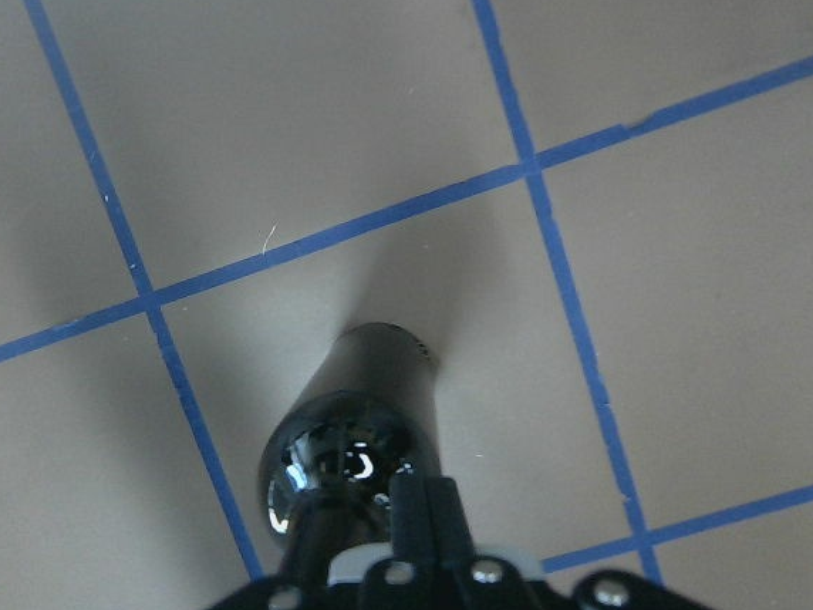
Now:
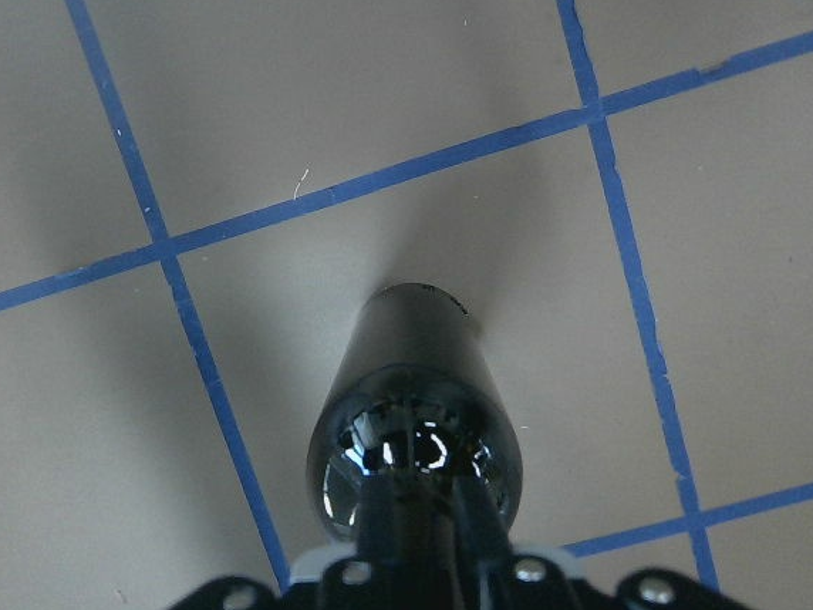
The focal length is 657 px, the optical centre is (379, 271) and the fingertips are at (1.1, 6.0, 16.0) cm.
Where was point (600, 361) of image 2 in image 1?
[547, 393]
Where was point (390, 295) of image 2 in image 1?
[353, 334]
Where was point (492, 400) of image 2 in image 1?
[420, 424]
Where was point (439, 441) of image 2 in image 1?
[367, 459]
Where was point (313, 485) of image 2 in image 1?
[260, 500]
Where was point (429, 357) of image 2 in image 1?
[372, 386]
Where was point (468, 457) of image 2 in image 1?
[391, 472]
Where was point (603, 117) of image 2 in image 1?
[539, 171]
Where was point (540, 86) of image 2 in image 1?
[480, 145]
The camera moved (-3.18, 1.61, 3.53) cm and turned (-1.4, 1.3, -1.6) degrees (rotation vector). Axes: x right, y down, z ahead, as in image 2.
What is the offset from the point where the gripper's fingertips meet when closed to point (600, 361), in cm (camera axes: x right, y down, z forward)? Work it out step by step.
Match in image 1: (547, 393)
Lens distortion: small
Corrected for the turn = (547, 393) rotated by (1.4, -1.3, 1.6) degrees = (527, 380)
Disparity in x = 527 - 600 = -73 px
Pixels from centre = 527 - 379 = 148 px
Depth = (focal length * move right - pixels from centre * move ahead) / disparity = (657 * (-3.18) - 148 * 3.53) / (-73) = (-2089.26 - 522.44) / (-73) = -2611.7 / (-73) = 35.8 cm
Right of the camera = (x - centre x) * depth / focal length = (600 - 379) * 35.8 / 657 = 12.0 cm
Down from the camera = (y - centre y) * depth / focal length = (361 - 271) * 35.8 / 657 = 4.9 cm
Offset = (right, down, depth) - fingertips = (12.0, 4.9, 35.8) - (1.1, 6.0, 16.0) = (10.9, -1.1, 19.8) cm
If I closed now, would that point be between the fingertips? no
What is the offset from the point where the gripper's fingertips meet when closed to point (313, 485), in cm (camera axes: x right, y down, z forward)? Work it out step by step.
Match in image 1: (260, 500)
Lens distortion: small
Corrected for the turn = (260, 500) rotated by (1.4, -1.3, 1.6) degrees = (239, 480)
Disparity in x = 239 - 313 = -74 px
Pixels from centre = 239 - 379 = -140 px
Depth = (focal length * move right - pixels from centre * move ahead) / disparity = (657 * (-3.18) - (-140) * 3.53) / (-74) = (-2089.26 - (-494.2)) / (-74) = -1595.06 / (-74) = 21.6 cm
Right of the camera = (x - centre x) * depth / focal length = (313 - 379) * 21.6 / 657 = -2.2 cm
Down from the camera = (y - centre y) * depth / focal length = (485 - 271) * 21.6 / 657 = 7.0 cm
Offset = (right, down, depth) - fingertips = (-2.2, 7.0, 21.6) - (1.1, 6.0, 16.0) = (-3.3, 1.0, 5.6) cm
If I closed now, would that point be between the fingertips? no
